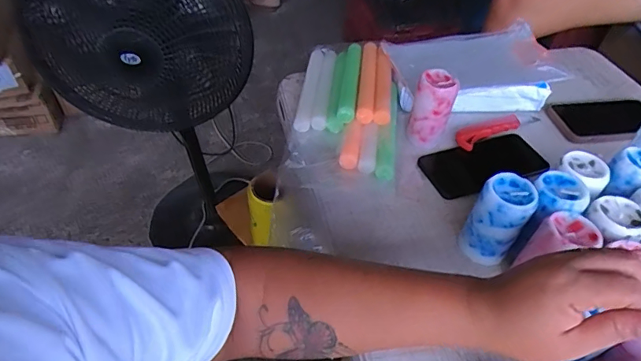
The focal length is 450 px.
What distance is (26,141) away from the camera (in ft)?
5.490

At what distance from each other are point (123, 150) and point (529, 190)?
1.536 metres

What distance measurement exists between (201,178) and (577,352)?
1.213 metres

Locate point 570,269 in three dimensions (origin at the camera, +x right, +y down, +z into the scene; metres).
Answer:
(0.161, 0.058, 0.287)

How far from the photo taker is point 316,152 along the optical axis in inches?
23.02

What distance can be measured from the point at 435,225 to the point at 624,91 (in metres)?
0.482

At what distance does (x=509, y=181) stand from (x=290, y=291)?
24.7 centimetres

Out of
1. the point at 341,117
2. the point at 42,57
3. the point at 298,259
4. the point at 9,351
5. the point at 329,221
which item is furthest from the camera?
the point at 42,57

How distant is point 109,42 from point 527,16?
2.725 ft

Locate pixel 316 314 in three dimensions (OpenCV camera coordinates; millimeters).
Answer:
(-3, 103, 341)

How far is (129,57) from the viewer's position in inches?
32.70

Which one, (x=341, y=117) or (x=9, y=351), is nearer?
(x=9, y=351)

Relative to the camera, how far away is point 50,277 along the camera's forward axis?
0.741ft

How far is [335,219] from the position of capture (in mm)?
515

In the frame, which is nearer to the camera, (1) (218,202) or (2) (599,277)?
(2) (599,277)

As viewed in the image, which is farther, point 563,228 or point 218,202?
point 218,202

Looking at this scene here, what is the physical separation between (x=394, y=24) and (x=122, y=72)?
1193mm

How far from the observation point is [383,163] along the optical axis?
1.831 ft

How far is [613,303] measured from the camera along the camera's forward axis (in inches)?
10.81

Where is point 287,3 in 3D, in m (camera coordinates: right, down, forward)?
(-0.190, -1.004, 2.527)

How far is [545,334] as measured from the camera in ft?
0.945

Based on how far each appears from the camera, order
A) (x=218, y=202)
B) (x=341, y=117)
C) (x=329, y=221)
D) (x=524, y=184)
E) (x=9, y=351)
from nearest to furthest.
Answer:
(x=9, y=351) < (x=524, y=184) < (x=329, y=221) < (x=341, y=117) < (x=218, y=202)

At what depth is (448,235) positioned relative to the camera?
1.648ft
